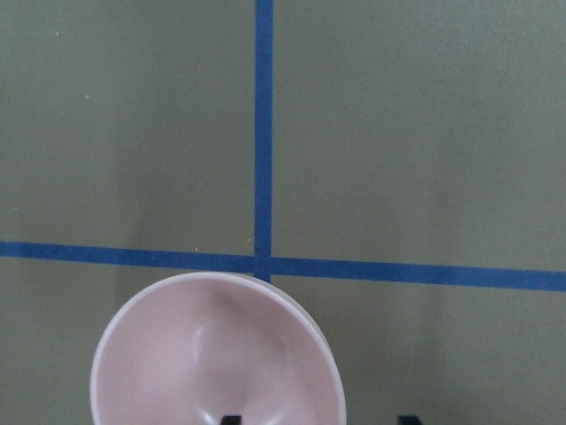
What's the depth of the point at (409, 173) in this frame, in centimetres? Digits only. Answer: 22.0
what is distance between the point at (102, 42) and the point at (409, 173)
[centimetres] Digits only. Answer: 20.0
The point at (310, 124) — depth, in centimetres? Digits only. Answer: 22.9
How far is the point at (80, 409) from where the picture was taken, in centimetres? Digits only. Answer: 26.5
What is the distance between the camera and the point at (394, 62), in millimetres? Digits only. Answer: 219
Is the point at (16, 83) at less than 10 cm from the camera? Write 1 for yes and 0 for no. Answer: 0
